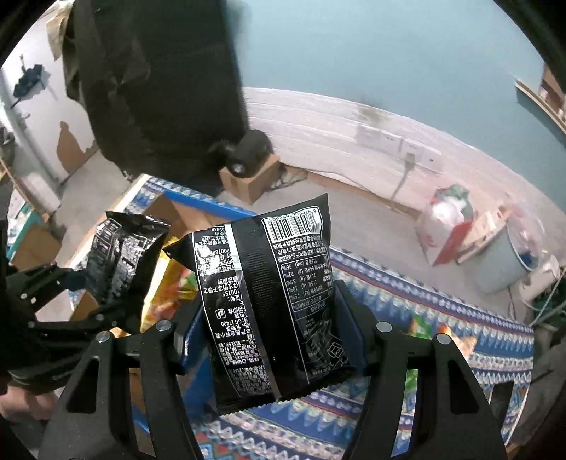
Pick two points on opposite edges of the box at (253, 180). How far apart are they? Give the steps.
Physical size ≈ 26.6 cm
Opposite edges: (225, 188), (279, 174)
Size in pixels = √((279 - 225)² + (188 - 174)²) = 56 px
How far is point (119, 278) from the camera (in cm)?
14.4
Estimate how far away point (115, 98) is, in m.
0.43
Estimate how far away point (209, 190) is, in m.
0.95
